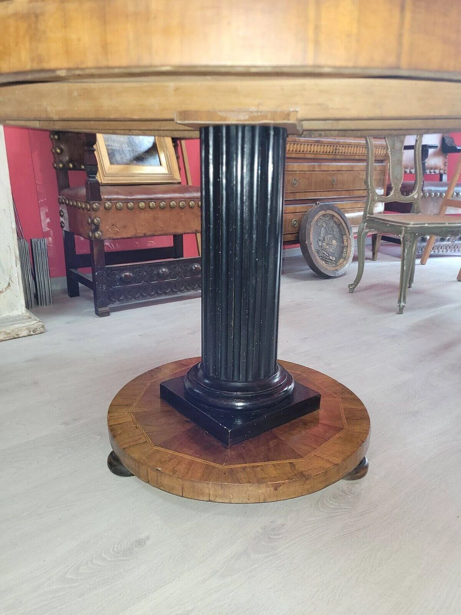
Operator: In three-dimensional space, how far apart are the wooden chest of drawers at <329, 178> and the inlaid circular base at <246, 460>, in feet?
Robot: About 7.8 ft, straight-line.
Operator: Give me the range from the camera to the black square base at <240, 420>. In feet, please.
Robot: Approximately 5.1 ft.
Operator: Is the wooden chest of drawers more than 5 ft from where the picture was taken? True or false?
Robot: true
